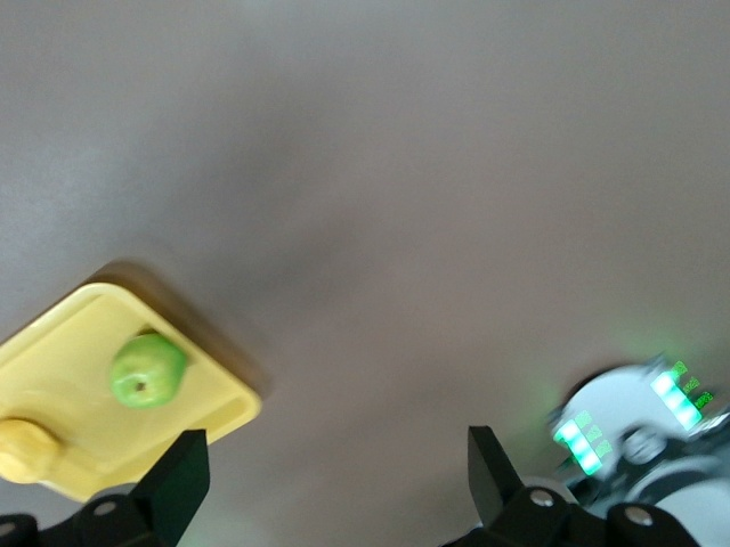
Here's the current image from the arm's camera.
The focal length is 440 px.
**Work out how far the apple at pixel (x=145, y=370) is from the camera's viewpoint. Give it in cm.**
about 47.9 centimeters

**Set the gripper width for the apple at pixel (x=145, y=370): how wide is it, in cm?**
about 7.9 centimeters

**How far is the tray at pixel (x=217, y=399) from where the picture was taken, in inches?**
about 23.5 inches

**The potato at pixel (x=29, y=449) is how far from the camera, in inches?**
about 21.5 inches

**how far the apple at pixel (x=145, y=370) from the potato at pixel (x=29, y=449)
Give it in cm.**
about 22.4 centimeters

